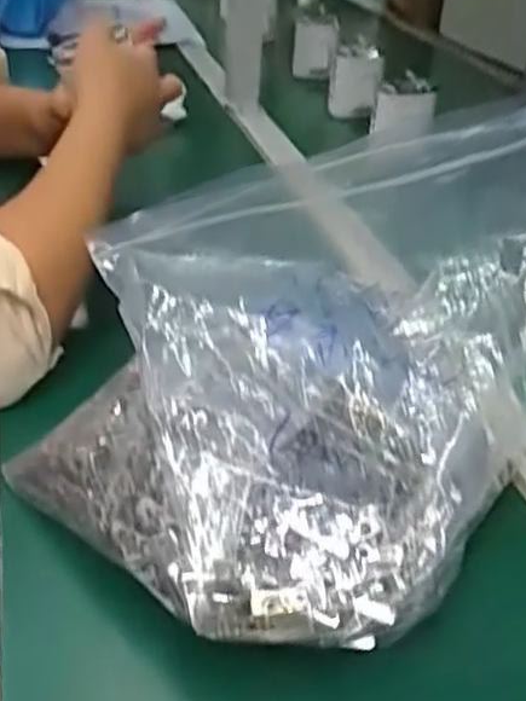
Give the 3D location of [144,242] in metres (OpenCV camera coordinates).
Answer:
(-0.075, -0.068, 0.504)

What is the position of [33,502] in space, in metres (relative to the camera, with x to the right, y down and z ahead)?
(-0.125, 0.083, 0.421)

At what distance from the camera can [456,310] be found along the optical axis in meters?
0.41

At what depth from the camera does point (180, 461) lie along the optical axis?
34.3cm

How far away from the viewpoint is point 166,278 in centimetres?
49.1

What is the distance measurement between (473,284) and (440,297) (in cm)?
1.8

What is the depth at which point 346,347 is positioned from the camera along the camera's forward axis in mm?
406

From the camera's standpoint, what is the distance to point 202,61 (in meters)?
1.34

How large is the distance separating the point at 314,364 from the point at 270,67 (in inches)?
50.36

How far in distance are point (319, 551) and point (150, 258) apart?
0.770ft

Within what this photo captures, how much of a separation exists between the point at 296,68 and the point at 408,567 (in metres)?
0.98

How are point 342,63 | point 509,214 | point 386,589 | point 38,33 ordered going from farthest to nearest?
1. point 38,33
2. point 342,63
3. point 509,214
4. point 386,589

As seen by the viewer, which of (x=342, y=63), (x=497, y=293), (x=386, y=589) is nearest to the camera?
(x=386, y=589)

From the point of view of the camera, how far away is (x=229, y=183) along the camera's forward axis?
1.653 feet

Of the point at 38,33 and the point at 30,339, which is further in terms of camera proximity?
the point at 38,33

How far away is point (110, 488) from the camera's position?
37.4cm

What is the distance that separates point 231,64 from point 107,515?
0.73 metres

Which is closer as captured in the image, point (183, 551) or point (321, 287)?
point (183, 551)

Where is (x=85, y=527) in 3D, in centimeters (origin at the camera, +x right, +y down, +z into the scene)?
(-9.0, 8.9, 39.0)

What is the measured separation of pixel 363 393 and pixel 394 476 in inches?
1.73

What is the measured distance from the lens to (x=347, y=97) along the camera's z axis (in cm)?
103.6

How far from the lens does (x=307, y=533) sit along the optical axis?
34.8 centimetres

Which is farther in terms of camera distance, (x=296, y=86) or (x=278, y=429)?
(x=296, y=86)
